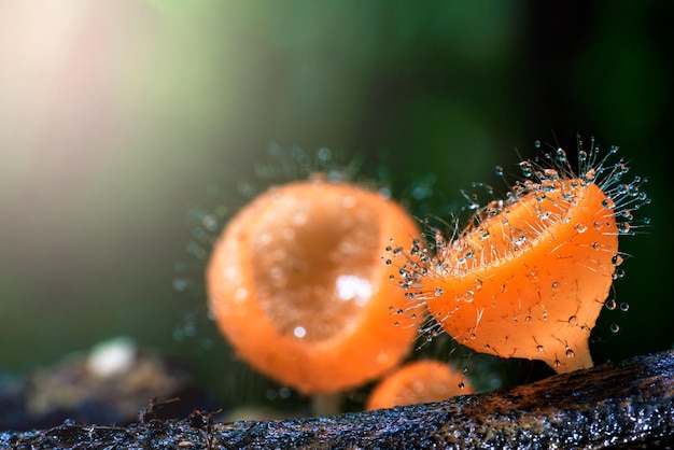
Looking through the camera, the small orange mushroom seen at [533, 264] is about ninety-three millimetres away.
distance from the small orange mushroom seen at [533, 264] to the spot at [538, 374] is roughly thirteen millimetres
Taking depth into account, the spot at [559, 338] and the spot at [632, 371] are seven millimetres apart.
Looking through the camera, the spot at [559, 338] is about ninety-seven millimetres away.
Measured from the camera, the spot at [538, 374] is one hundred two millimetres away.
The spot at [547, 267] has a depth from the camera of ninety-three millimetres.
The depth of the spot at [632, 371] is ninety-seven millimetres.
